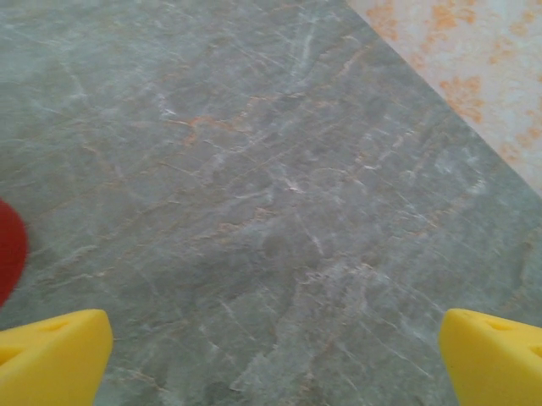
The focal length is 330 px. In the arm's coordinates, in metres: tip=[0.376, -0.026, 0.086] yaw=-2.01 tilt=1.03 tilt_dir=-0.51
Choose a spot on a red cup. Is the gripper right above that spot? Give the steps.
Red cup: at (13, 241)
Spot straight below the gripper: (257, 359)
Gap right in the picture ≈ -0.120 m
Gap up in the picture ≈ 0.048 m
Picture right, in the arm's axes = (cos(yaw), sin(yaw)) = (cos(-2.01), sin(-2.01)) = (-0.425, -0.905)
Picture up, in the arm's axes = (-sin(yaw), cos(yaw)) = (0.905, -0.425)
Move = gap right * picture right + gap up * picture up = -0.120 * (-0.425, -0.905) + 0.048 * (0.905, -0.425) = (0.094, 0.088) m
Goal = tip + move = (0.376, -0.026) + (0.094, 0.088) = (0.470, 0.062) m
Distance to move = sqrt(0.094^2 + 0.088^2) = 0.129 m
Lined up (within 0.02 m)? 0.129 >= 0.02, so no
